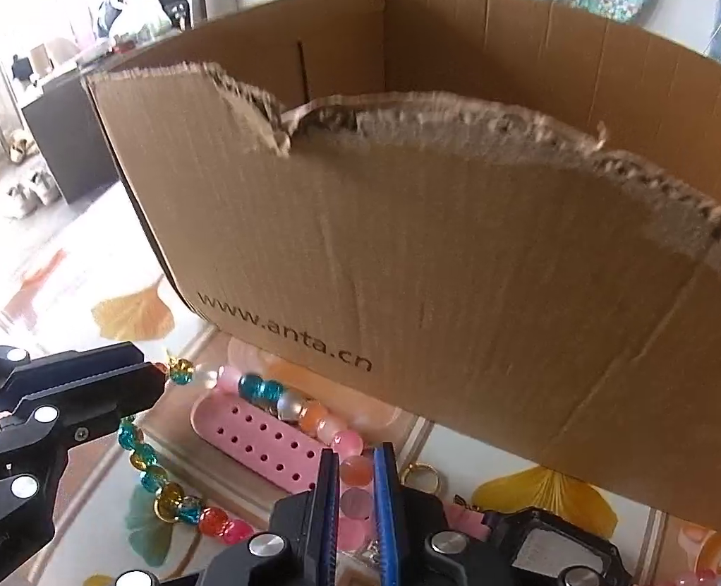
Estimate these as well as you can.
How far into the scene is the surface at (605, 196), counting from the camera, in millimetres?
The depth is 59 mm.
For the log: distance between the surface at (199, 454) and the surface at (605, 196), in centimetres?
They're about 15.6 cm apart.
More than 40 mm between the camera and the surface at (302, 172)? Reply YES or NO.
YES
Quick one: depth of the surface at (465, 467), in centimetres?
That's 14.4 cm.
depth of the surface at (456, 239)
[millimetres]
Roughly 83 mm.
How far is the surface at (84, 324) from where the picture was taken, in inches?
Maybe 7.9 in.
